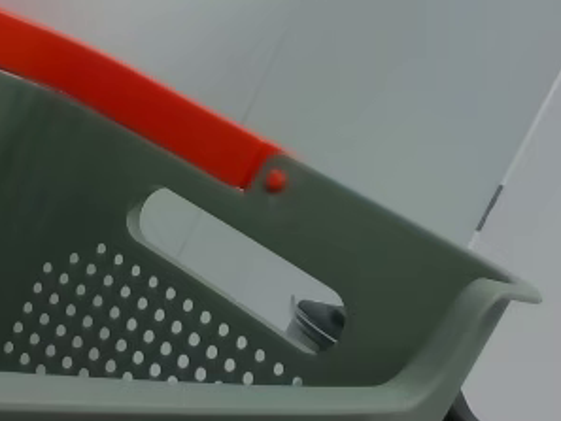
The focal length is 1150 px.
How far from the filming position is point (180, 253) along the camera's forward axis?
27.05 inches

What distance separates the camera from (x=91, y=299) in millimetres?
488

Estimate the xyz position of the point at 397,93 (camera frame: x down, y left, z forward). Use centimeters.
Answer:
(-7.9, -7.8, 78.4)

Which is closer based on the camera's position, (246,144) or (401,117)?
(246,144)

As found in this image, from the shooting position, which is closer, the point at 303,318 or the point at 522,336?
the point at 303,318

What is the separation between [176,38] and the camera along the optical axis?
0.59m

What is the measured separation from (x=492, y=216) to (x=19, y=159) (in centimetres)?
58.0

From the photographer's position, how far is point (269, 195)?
1.506ft

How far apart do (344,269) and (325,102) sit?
30.3 centimetres

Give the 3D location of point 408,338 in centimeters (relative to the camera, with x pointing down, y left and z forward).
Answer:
(4.5, -4.5, 41.1)

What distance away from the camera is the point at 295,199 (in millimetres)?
453

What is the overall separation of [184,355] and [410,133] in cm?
39.8

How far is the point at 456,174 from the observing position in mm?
913

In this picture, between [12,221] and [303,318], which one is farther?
[303,318]

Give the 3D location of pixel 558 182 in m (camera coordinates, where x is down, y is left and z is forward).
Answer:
(-0.023, -0.224, 0.967)

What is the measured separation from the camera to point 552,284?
962 millimetres

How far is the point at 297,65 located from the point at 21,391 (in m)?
0.51

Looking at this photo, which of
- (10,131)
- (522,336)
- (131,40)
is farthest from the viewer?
(522,336)

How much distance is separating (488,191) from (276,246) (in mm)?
552

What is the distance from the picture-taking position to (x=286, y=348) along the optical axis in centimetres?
44.7

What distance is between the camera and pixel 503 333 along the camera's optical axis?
3.215 ft

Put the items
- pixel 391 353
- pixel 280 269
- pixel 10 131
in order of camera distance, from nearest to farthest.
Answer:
pixel 391 353
pixel 10 131
pixel 280 269

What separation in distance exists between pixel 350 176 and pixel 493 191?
0.24 meters
